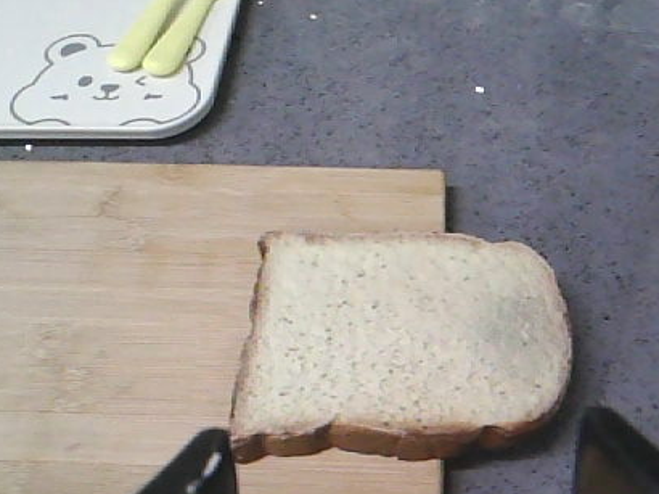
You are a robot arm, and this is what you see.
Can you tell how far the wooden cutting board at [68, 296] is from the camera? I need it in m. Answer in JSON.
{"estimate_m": 0.372}
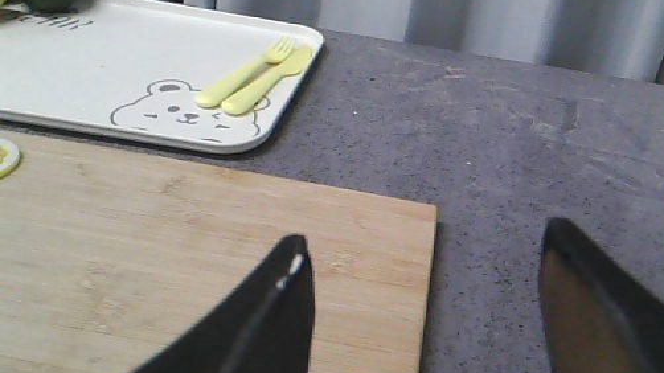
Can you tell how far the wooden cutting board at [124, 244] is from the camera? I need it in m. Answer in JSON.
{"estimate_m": 0.372}
